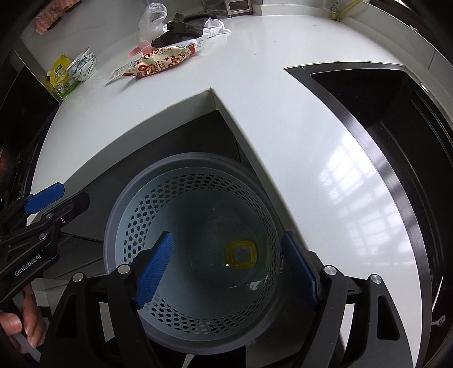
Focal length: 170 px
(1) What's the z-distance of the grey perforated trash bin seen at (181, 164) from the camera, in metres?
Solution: 0.229
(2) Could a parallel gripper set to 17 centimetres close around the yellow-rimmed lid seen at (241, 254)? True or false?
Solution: True
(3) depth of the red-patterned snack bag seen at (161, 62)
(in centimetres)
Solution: 19.5
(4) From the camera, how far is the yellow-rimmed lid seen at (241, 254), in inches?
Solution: 15.7
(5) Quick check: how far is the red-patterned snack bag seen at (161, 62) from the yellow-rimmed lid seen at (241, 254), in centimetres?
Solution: 42.2
